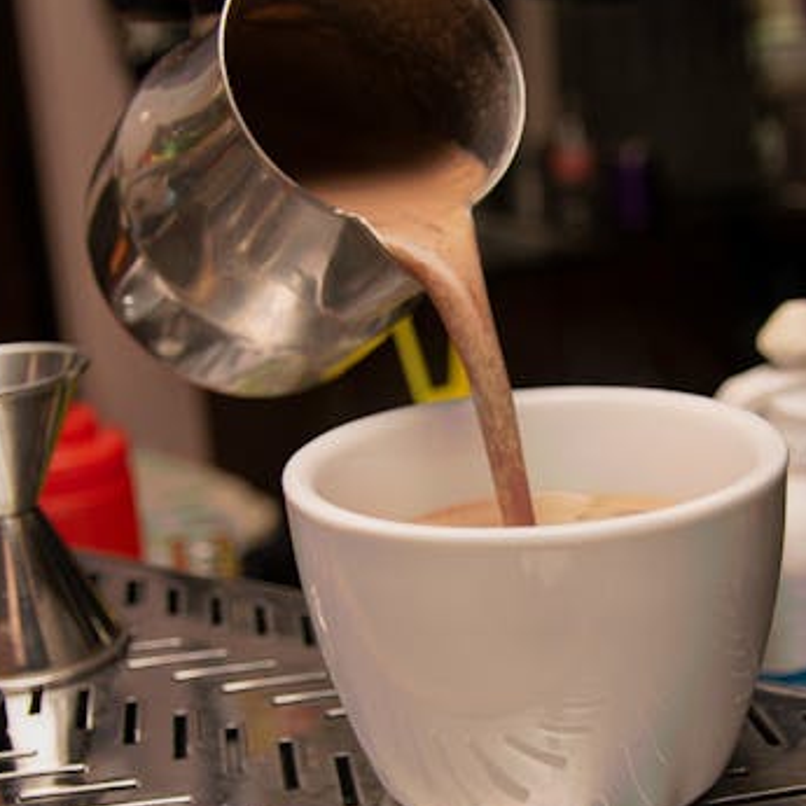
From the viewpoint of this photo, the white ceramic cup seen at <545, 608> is 46 cm away.
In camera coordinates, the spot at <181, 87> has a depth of 54 cm.
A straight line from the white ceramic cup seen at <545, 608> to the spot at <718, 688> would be 5 cm long.
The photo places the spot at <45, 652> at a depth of 58 cm.
